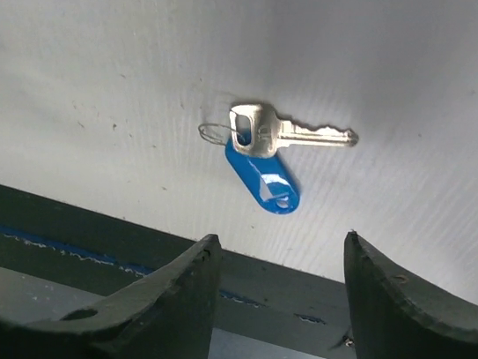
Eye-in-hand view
### moving the gripper 1.8 cm forward: do the fingertips end up short of the bare silver key?
Options: No | Yes
Yes

### In camera terms, the target is the blue tag at x=267, y=179: what left/right, up/down and forward/back move should the bare silver key at x=275, y=132 make to get there?
Left by 0.4 cm; down by 1.9 cm; forward by 1.6 cm

